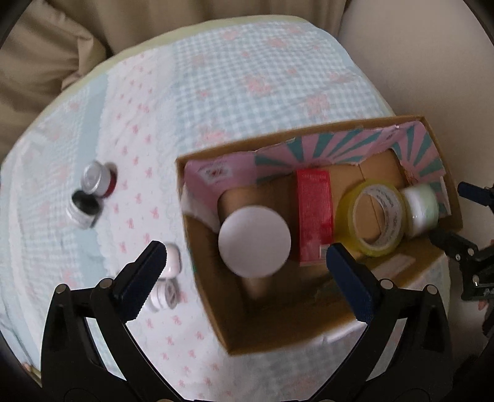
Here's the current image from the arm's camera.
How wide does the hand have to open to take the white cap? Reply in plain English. Looks like 67 millimeters.
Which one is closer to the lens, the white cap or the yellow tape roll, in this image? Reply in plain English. The white cap sits closer.
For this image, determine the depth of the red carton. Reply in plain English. Looks like 189 millimeters.
